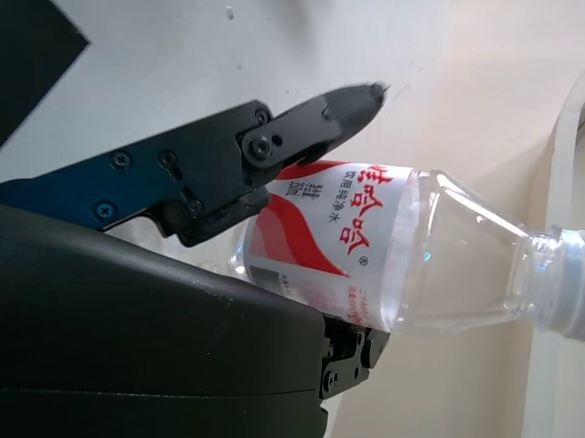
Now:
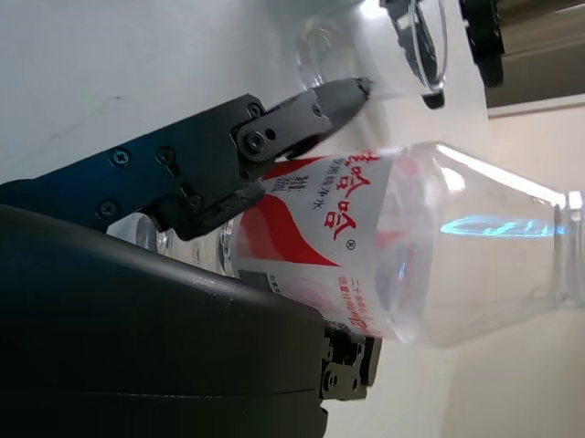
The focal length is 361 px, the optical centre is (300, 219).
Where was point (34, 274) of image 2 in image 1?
on the gripper
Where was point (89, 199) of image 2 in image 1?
on the gripper
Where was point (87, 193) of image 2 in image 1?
on the gripper
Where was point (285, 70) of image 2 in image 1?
out of view
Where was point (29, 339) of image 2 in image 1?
on the gripper
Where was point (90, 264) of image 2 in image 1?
on the gripper
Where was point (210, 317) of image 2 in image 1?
on the gripper
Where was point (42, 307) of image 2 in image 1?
on the gripper
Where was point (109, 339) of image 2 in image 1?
on the gripper
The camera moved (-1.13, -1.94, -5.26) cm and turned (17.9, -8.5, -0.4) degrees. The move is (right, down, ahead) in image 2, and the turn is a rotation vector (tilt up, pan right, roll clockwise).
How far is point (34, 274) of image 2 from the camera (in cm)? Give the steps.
In image 1: it moves with the camera, so can't triangulate
Estimated depth ≈ 4.8 cm
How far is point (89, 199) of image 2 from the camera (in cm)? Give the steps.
In image 1: it moves with the camera, so can't triangulate
Estimated depth ≈ 6.8 cm
